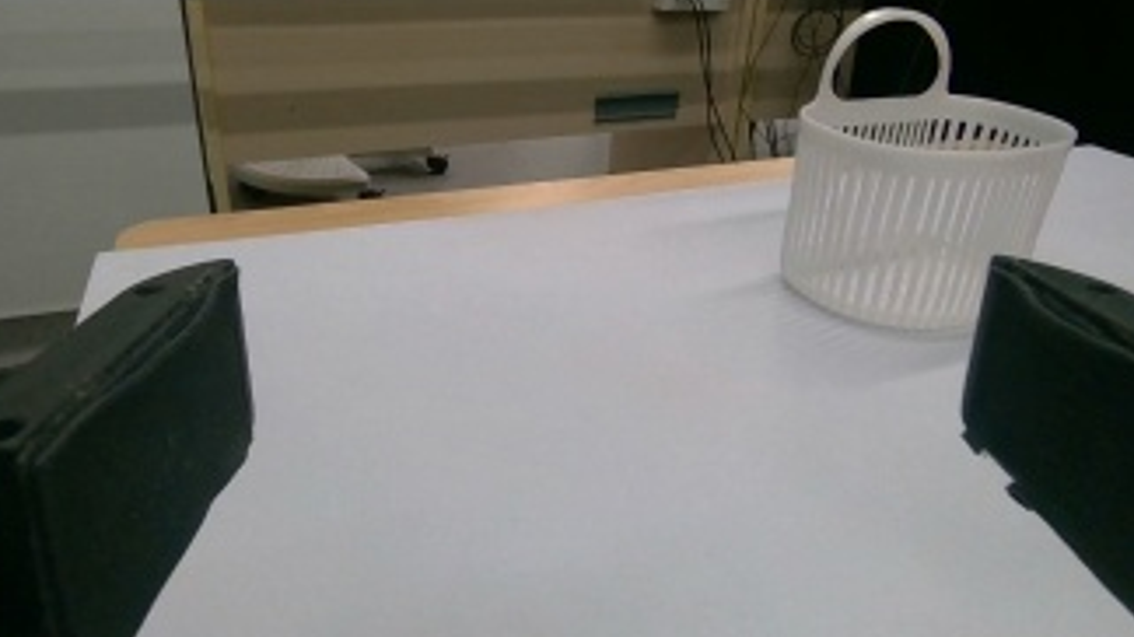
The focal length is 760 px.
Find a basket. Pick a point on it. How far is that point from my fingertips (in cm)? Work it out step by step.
Where the fingertips would meet: at (587, 291), depth ≈ 11.4 cm
Basket: at (925, 169), depth ≈ 33.0 cm
Forward = object depth - fingertip depth = 33.0 - 11.4 = 21.6 cm
Right of the fingertips ≈ 16.6 cm
Down from the fingertips ≈ -3.9 cm
Distance = sqrt(forward^2 + right^2 + down^2) = sqrt(21.6^2 + 16.6^2 + (-3.9)^2) = 27.5 cm
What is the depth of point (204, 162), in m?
1.41
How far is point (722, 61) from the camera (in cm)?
171.1
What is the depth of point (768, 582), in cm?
23.2
